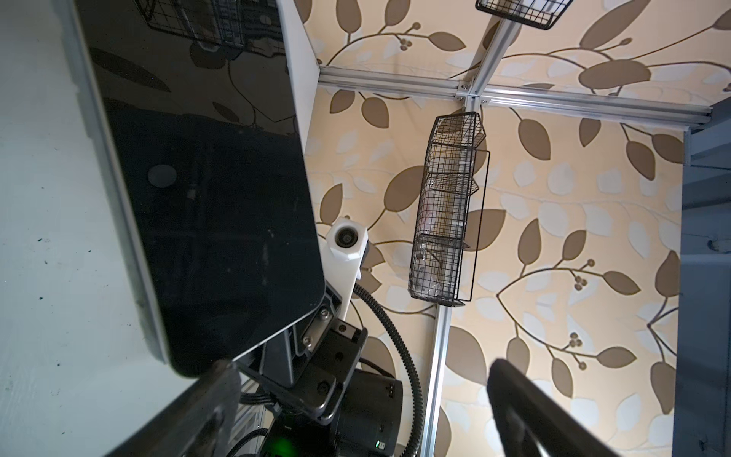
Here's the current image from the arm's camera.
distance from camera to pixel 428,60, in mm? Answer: 613 mm.
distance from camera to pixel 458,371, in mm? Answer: 615 mm.
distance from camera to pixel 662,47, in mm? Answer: 483 mm.
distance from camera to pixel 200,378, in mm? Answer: 81 mm.
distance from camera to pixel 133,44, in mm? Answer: 73 mm.
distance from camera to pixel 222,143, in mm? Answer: 93 mm.
